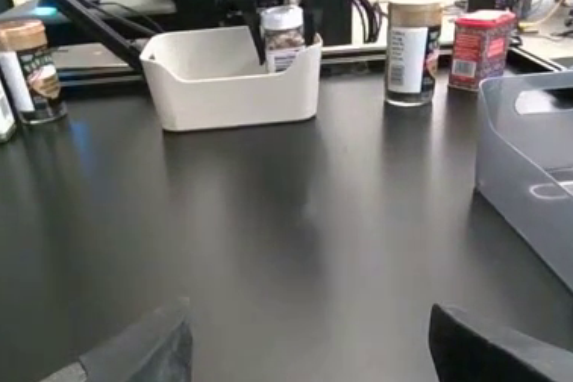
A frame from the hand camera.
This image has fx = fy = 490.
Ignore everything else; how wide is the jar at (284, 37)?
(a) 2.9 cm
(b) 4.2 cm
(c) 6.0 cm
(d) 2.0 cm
b
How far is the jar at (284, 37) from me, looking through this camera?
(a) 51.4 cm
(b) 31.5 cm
a
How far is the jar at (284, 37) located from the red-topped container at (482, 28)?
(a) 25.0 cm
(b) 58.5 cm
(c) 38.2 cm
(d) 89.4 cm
a
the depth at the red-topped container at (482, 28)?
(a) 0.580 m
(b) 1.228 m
a
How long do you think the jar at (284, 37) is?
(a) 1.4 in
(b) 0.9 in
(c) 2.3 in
c
